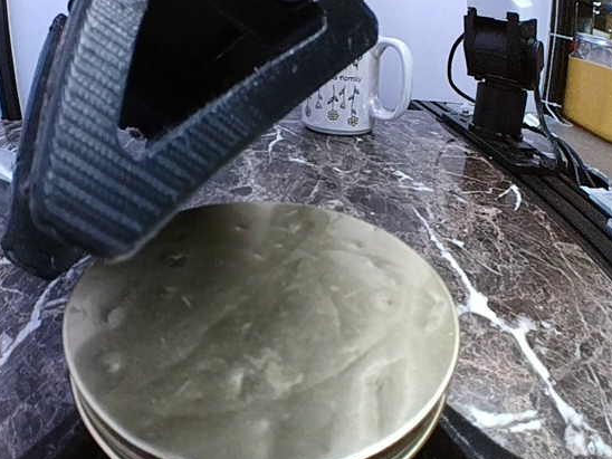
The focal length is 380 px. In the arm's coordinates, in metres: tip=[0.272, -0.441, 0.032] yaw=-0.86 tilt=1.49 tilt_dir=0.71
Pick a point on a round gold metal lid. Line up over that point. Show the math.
Round gold metal lid: pixel (275, 341)
Where the gripper would land: (260, 418)
Error right in the picture ≈ 0.003 m
Error up in the picture ≈ -0.008 m (measured in the arm's xy plane; from this camera angle, the point appears above the landing spot)
Picture right, in the arm's axes = (cos(yaw), sin(yaw)) = (cos(-0.86), sin(-0.86)) = (0.652, -0.758)
Picture up, in the arm's axes = (-sin(yaw), cos(yaw)) = (0.758, 0.652)
Move = error right · picture right + error up · picture up = 0.003 · (0.652, -0.758) + (-0.008) · (0.758, 0.652) = (-0.004, -0.007) m
New position = tip + move = (0.272, -0.441) + (-0.004, -0.007) = (0.268, -0.448) m
Length of the move = √((-0.004)² + (-0.007)²) = 0.008 m
Lined up before the move (within 0.02 m)? 0.008 < 0.02, so yes
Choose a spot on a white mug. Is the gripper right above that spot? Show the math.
White mug: pixel (342, 107)
Where the gripper would land: (260, 418)
Error right in the picture ≈ 0.090 m
Error up in the picture ≈ 0.330 m
Picture right, in the arm's axes = (cos(yaw), sin(yaw)) = (cos(-0.86), sin(-0.86)) = (0.652, -0.758)
Picture up, in the arm's axes = (-sin(yaw), cos(yaw)) = (0.758, 0.652)
Move = error right · picture right + error up · picture up = 0.090 · (0.652, -0.758) + 0.330 · (0.758, 0.652) = (0.309, 0.147) m
New position = tip + move = (0.272, -0.441) + (0.309, 0.147) = (0.581, -0.294) m
Length of the move = √(0.309² + 0.147²) = 0.342 m
Lined up (within 0.02 m)? 0.342 ≥ 0.02, so no
